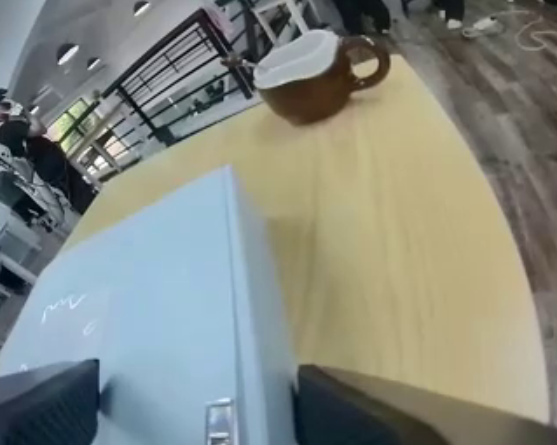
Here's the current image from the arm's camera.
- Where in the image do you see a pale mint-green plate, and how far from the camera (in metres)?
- I can't answer that: there isn't a pale mint-green plate in the photo.
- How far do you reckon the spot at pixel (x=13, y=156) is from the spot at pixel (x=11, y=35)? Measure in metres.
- About 2.23 m apart.
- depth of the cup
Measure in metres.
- That's 0.24 m.
